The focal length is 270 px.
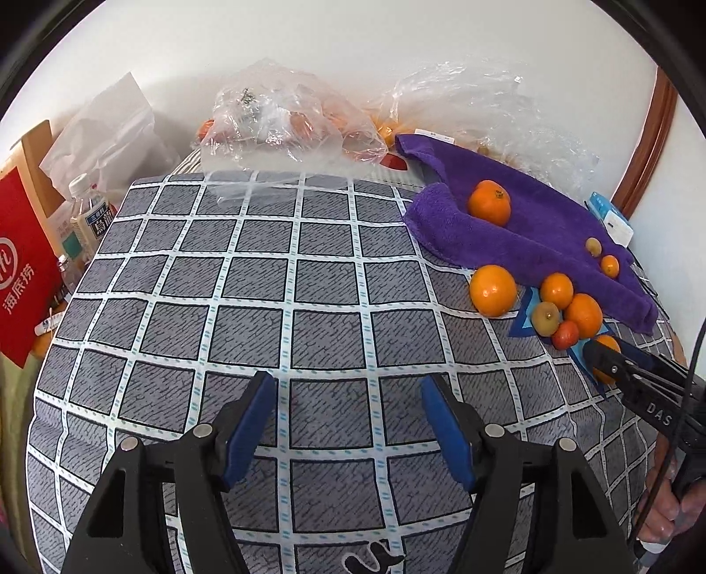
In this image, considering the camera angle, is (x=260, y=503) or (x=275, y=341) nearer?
(x=260, y=503)

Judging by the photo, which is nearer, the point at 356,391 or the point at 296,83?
the point at 356,391

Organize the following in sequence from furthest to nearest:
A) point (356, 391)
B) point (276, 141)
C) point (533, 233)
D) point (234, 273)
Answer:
point (533, 233), point (276, 141), point (234, 273), point (356, 391)

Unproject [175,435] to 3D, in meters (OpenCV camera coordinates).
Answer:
(-0.074, 0.055, 0.090)

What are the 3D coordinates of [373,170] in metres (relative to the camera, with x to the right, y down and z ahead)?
(0.028, -0.153, 0.277)

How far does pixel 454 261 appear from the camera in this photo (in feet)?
0.619

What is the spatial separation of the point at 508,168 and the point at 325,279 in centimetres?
32.3

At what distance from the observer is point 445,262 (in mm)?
191

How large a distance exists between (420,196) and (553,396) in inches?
6.74

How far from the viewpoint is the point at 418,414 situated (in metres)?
0.118

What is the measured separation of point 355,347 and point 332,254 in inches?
2.68

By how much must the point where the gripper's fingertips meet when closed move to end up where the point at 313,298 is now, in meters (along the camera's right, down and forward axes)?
(-0.020, -0.039, 0.021)

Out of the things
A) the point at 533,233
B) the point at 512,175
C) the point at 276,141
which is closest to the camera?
the point at 276,141

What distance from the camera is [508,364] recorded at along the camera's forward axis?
0.466 feet

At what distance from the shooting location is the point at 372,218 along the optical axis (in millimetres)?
204

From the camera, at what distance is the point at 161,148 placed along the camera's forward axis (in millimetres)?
300

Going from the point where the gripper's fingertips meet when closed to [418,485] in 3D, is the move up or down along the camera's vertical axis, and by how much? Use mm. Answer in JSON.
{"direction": "down", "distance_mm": 43}

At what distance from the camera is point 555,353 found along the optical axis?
0.512 feet

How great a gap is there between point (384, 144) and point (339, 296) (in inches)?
6.07

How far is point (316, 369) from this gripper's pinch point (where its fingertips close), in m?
0.016

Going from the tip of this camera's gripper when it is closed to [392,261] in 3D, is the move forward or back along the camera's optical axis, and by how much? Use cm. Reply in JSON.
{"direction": "forward", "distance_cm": 4.4}

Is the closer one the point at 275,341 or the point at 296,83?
the point at 275,341

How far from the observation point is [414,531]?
0.082 m

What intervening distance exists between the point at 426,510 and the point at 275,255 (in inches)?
6.44

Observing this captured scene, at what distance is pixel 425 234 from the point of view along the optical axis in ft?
0.600

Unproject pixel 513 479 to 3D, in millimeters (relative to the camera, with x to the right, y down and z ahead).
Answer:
(43, 45, 51)

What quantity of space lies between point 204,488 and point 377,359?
10.0cm
